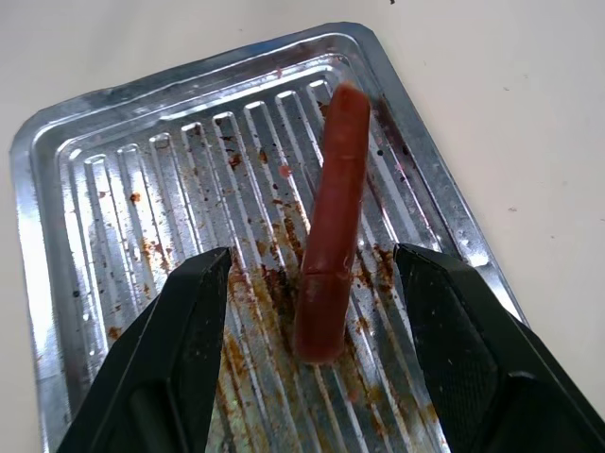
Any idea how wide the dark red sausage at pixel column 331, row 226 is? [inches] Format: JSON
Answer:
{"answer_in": 0.6}
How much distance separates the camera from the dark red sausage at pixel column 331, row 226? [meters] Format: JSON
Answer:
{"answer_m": 0.115}
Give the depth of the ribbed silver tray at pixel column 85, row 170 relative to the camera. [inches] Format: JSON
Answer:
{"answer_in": 5.7}
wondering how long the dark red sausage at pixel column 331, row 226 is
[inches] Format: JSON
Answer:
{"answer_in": 3.8}
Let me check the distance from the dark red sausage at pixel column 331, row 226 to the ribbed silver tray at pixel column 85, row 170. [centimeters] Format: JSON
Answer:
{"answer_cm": 10.0}
